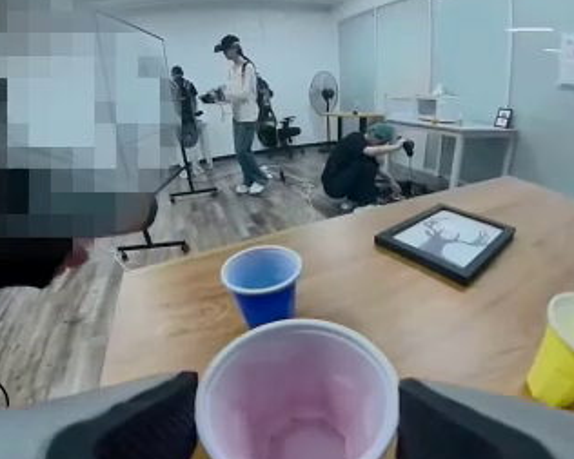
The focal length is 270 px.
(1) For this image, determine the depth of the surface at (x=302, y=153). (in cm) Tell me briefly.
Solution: Approximately 488 cm.
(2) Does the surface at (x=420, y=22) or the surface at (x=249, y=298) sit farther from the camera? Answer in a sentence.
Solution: The surface at (x=420, y=22) is farther.
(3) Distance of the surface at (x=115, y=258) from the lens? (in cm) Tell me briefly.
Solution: Roughly 201 cm from the viewpoint.
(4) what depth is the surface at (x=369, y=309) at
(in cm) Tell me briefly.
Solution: About 29 cm.
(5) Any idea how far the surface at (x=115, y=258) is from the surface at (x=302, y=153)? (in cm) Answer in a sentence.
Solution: My estimate is 369 cm.
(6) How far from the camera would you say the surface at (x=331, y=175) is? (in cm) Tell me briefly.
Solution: About 224 cm from the camera.
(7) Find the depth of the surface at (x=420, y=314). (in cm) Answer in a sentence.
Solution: It's about 27 cm away.
